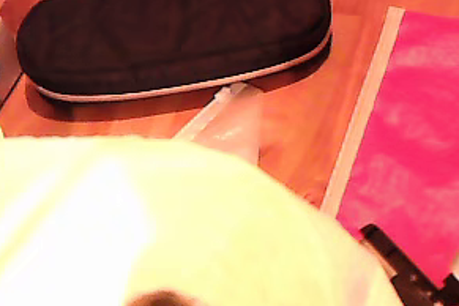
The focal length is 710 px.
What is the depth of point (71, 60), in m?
0.52
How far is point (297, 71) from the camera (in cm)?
55.1
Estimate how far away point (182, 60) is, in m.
0.52
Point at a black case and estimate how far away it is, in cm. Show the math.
Pixel: (185, 35)
Edges: (20, 58), (330, 12)
Span in the image = √((330 − 20)² + (58 − 12)²) = 313 px
Real span ≈ 23.1 cm
Depth = focal length × real span / span in the image = 710 × 23.1 / 313 = 52.4 cm
